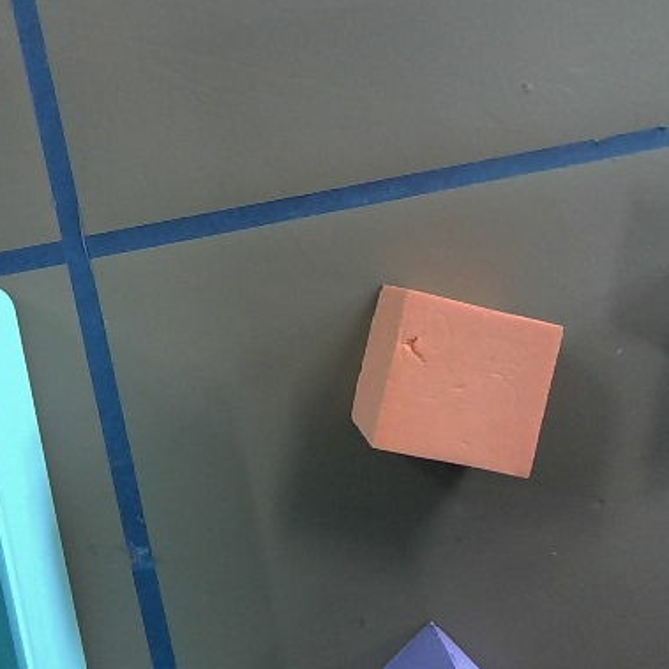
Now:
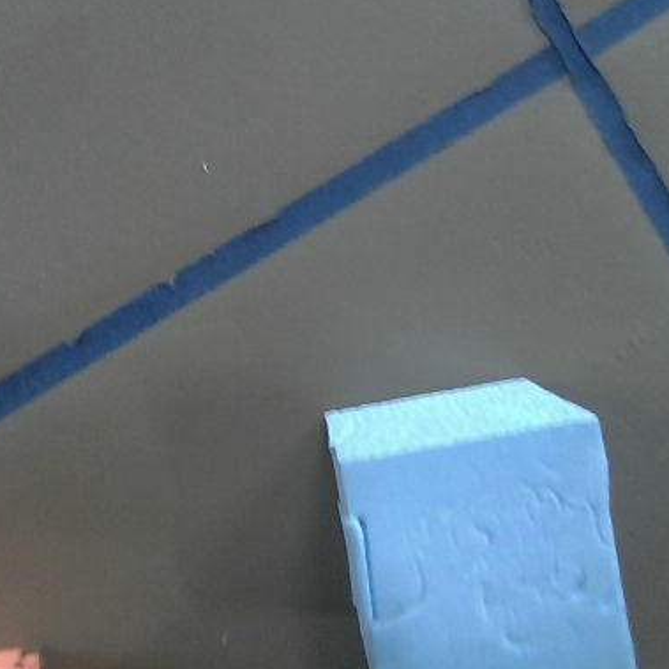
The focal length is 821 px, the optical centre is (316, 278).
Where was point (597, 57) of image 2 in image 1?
out of view
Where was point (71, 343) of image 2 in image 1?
[597, 141]
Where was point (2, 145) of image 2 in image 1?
[603, 9]
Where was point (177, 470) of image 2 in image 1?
[628, 241]
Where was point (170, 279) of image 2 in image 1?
[666, 127]
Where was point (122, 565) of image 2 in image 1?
[577, 286]
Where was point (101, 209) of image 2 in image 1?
[643, 69]
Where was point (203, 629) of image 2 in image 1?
[608, 343]
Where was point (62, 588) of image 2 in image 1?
[537, 286]
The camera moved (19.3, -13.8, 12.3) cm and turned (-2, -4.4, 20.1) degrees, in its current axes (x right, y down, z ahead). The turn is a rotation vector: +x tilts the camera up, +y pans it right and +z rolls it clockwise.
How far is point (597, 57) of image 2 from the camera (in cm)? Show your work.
Same point in image 1: out of view, so can't triangulate
Estimated depth: about 23.8 cm
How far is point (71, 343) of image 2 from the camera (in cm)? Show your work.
Same point in image 1: (597, 141)
Lens distortion: small
Without the rotation = (597, 141) rotated by (2, 4.4, -20.1) degrees = (598, 5)
Shift in x = 598 - 71 = 527 px
Pixels from centre = 598 - 316 = 282 px
Depth = (focal length * move right - pixels from centre * move ahead) / shift = (821 * 19.3 - 282 * 12.3) / 527 = (15845.3 - 3468.6) / 527 = 12376.7 / 527 = 23.5 cm
